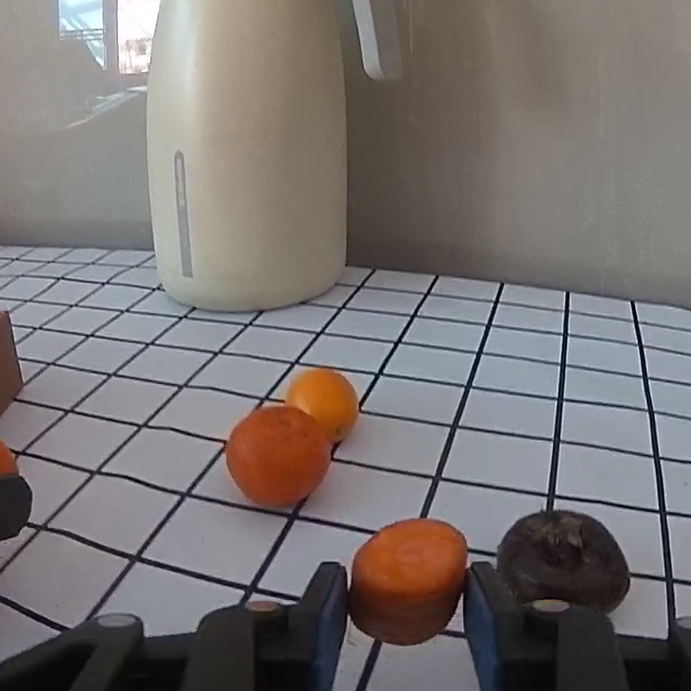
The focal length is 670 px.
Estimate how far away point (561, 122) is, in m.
0.44
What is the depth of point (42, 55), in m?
0.50
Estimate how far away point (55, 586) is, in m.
0.21
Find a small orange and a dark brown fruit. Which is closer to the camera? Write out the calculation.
Small orange: pixel (279, 452), depth ≈ 24.3 cm
Dark brown fruit: pixel (569, 557), depth ≈ 20.2 cm
Compare the depths: 20.2 < 24.3
Closer to the camera: dark brown fruit
